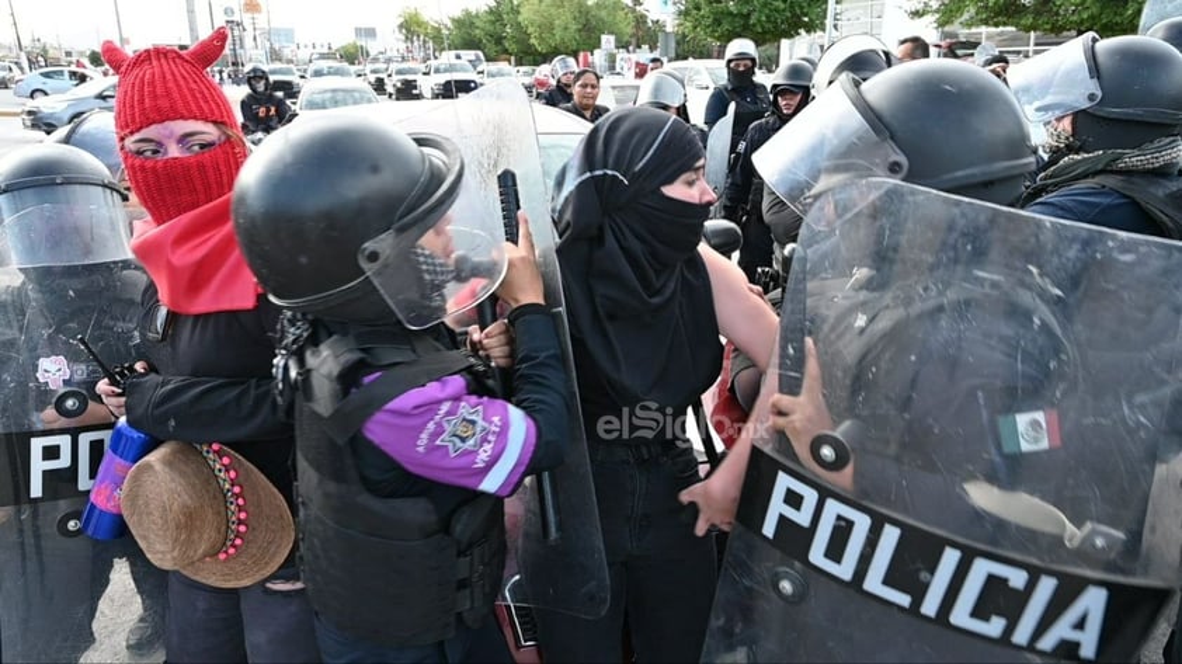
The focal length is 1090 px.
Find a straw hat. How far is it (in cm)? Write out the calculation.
Location: (207, 514)
Opposite edges: (128, 473), (287, 556)
Apparent size = √((287 − 128)² + (556 − 473)²) = 179 px
Real size ≈ 28.2 cm
Depth = focal length × real size ÷ apparent size = 1090 × 28.2 ÷ 179 = 171.7 cm
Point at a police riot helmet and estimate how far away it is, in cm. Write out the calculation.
Location: (907, 135)
Opposite edges: (753, 157), (1025, 127)
Apparent size = √((1025 − 753)² + (157 − 127)²) = 274 px
Real size ≈ 42.4 cm
Depth = focal length × real size ÷ apparent size = 1090 × 42.4 ÷ 274 = 168.7 cm
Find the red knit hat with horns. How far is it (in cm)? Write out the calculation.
Location: (169, 84)
Opposite edges: (115, 91), (215, 83)
Apparent size = √((215 − 115)² + (91 − 83)²) = 100 px
Real size ≈ 17.6 cm
Depth = focal length × real size ÷ apparent size = 1090 × 17.6 ÷ 100 = 191.8 cm
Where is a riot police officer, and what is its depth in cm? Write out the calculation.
Location: (397, 383)
Opposite edges: (355, 118), (435, 657)
Apparent size = √((435 − 355)² + (657 − 118)²) = 545 px
Real size ≈ 75.4 cm
Depth = focal length × real size ÷ apparent size = 1090 × 75.4 ÷ 545 = 150.8 cm
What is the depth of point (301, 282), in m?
1.473
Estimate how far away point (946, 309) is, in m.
1.282
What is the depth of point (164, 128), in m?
1.873
